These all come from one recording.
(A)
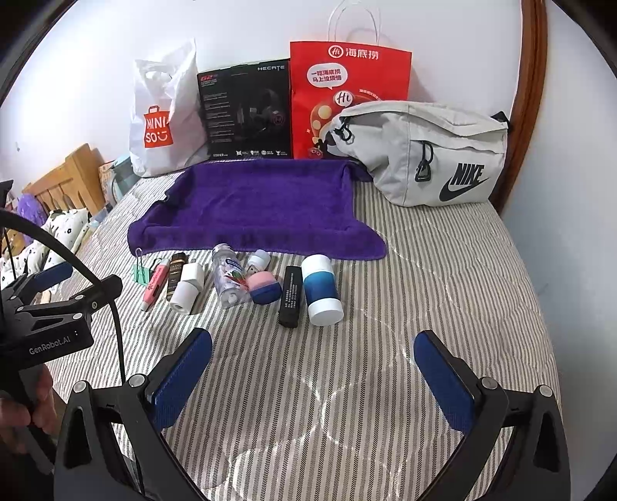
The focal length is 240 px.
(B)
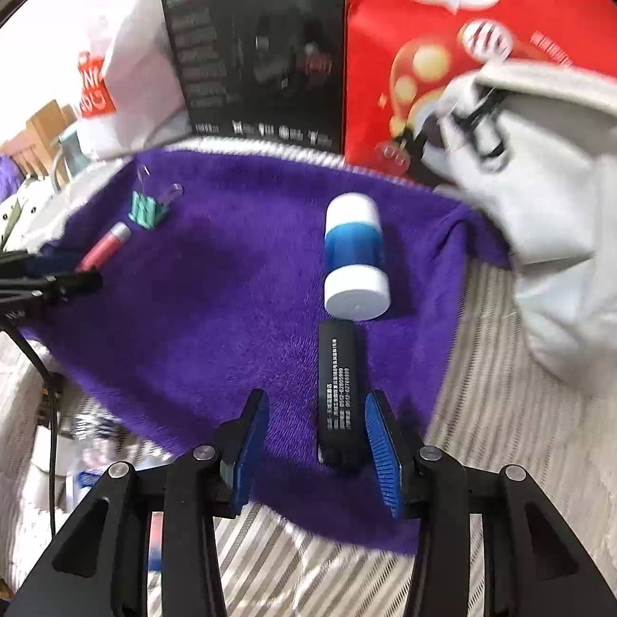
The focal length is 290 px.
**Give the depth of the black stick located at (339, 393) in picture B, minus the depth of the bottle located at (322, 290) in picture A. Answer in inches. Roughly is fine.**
-4

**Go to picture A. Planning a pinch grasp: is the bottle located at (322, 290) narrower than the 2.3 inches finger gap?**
yep

